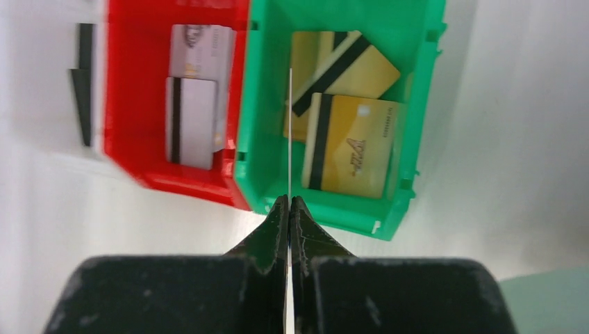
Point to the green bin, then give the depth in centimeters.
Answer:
(417, 104), 18.2 centimeters

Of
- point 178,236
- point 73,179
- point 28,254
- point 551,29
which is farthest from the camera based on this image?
point 28,254

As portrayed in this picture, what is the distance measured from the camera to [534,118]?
22.9 centimetres

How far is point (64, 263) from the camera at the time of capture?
38.3 centimetres

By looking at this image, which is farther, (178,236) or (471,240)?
(178,236)

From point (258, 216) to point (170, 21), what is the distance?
201mm

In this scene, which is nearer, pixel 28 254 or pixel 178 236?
pixel 178 236

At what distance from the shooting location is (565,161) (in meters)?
0.23

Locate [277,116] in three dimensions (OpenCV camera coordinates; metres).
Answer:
(-0.013, -0.044, 0.256)

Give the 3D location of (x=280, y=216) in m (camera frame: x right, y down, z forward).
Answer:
(-0.004, 0.018, 0.112)

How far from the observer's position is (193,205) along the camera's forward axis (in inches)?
12.59

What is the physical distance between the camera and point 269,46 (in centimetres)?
21.4

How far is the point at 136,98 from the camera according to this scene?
0.26 metres

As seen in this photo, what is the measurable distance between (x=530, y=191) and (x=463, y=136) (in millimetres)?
66

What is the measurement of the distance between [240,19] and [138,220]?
25.6cm

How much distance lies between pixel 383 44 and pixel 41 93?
394 millimetres

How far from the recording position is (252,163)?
0.720 ft

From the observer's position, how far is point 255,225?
0.994 feet

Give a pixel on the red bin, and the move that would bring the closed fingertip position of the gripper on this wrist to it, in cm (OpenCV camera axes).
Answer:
[125, 104], offset (-14.0, -7.0, 10.2)
